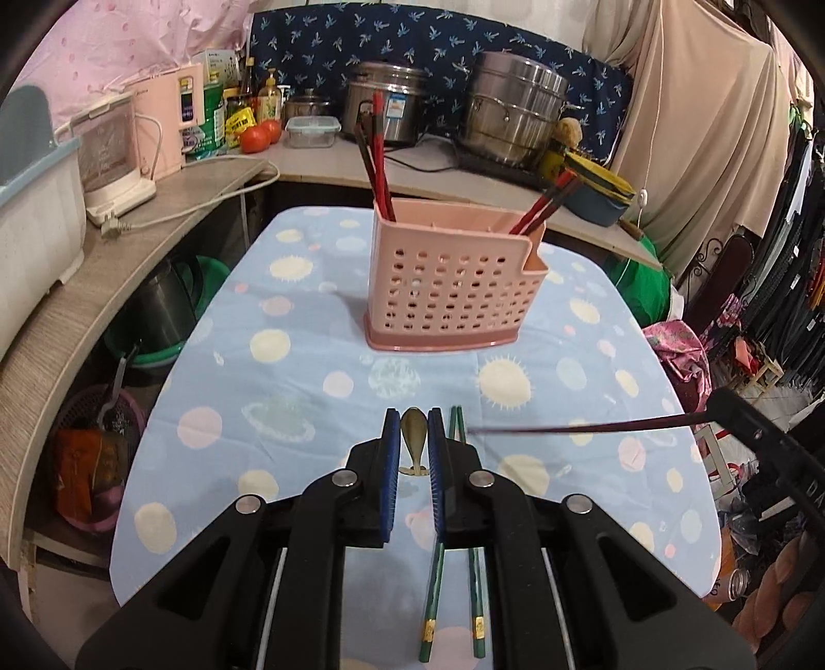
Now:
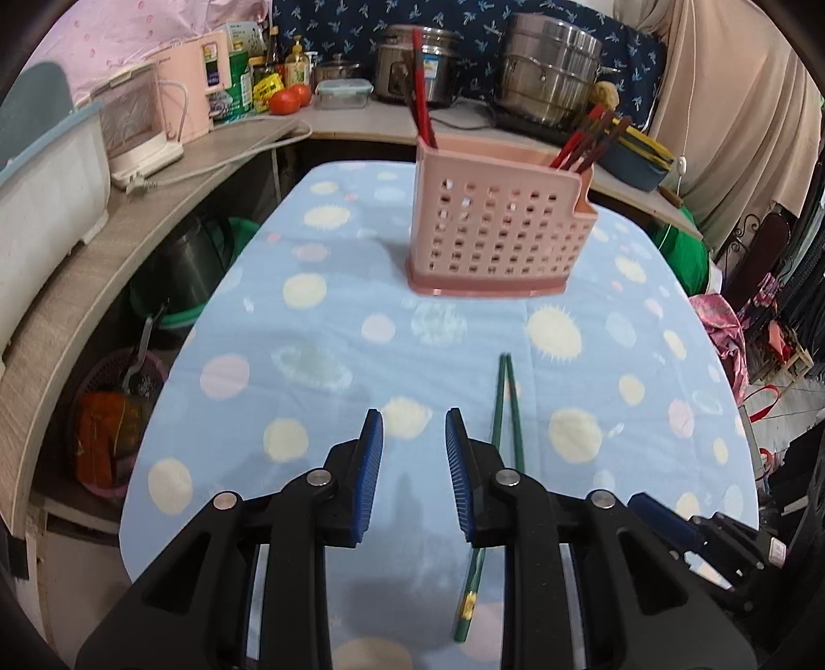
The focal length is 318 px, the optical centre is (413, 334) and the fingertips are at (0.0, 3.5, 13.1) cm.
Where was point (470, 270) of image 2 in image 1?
[423, 328]
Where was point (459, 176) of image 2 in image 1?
[412, 245]
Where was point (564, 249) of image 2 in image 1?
[514, 303]
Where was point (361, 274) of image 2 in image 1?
[322, 330]
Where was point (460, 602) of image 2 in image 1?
[422, 626]
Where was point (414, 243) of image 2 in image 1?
[371, 301]
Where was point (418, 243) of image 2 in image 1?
[375, 303]
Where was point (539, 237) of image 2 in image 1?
[489, 296]
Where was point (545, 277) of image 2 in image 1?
[496, 330]
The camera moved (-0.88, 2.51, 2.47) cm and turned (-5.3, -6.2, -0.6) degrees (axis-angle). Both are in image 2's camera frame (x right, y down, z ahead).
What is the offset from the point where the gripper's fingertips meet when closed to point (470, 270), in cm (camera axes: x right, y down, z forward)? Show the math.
In image 1: (423, 328)
Lens distortion: too large to triangulate
Estimated depth ≈ 30.0 cm
Right of the camera ≈ 5.5 cm
Down from the camera ≈ -6.2 cm
Offset = (right, down, depth) - fingertips = (5.5, -6.2, 30.0) - (0.0, 3.5, 13.1) = (5.5, -9.7, 16.9) cm
Between the fingers? no
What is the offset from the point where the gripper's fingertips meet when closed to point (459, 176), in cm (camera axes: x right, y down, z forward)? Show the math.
In image 1: (412, 245)
Lens distortion: too large to triangulate
Estimated depth ≈ 22.0 cm
Right of the camera ≈ 3.5 cm
Down from the camera ≈ -12.1 cm
Offset = (right, down, depth) - fingertips = (3.5, -12.1, 22.0) - (0.0, 3.5, 13.1) = (3.5, -15.6, 8.9) cm
Between the fingers? no
